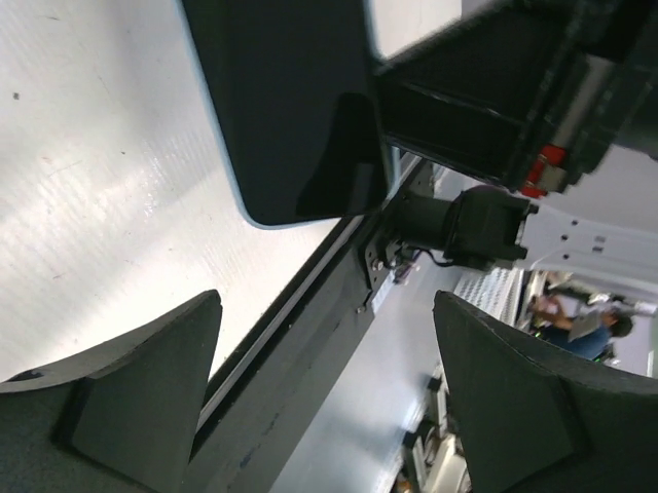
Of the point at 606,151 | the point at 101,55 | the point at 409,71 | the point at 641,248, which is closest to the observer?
the point at 606,151

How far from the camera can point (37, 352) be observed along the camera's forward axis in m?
0.185

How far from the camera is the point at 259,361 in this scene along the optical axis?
33.3 cm

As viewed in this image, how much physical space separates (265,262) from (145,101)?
14.5 cm

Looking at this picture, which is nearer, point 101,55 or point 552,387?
point 552,387

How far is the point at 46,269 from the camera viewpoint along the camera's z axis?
0.594 ft

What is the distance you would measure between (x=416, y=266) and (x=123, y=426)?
21.30 inches

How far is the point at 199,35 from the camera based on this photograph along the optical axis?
153 mm

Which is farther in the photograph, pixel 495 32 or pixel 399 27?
pixel 399 27

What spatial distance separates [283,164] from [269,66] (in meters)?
0.039

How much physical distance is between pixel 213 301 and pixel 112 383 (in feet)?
0.211

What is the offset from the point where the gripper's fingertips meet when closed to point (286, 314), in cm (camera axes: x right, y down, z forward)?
(-3.8, 3.7, 20.6)

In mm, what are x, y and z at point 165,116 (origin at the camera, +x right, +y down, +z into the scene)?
(-89, -73, 213)

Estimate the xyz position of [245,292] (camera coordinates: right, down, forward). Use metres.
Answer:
(-0.064, 0.029, 0.299)

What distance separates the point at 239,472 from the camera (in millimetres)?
334

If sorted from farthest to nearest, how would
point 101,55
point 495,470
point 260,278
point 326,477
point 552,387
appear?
point 326,477 > point 260,278 > point 101,55 > point 495,470 > point 552,387

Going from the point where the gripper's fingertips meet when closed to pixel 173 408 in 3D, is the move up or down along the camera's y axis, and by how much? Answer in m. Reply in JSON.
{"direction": "down", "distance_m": 0.023}

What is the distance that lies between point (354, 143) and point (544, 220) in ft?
1.037

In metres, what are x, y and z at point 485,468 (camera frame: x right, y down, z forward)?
(0.038, 0.053, 0.099)

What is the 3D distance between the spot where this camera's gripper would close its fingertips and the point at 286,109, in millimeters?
78

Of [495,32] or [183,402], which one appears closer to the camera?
[183,402]

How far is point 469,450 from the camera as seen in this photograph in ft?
0.365

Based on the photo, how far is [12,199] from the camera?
0.539 ft

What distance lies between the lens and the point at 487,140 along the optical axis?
0.156 metres

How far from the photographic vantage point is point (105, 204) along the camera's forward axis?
7.76 inches

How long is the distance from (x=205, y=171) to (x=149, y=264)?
0.064 meters

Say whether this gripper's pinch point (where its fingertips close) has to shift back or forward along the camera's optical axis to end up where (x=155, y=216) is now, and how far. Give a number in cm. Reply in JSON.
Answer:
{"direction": "forward", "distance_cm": 7.3}
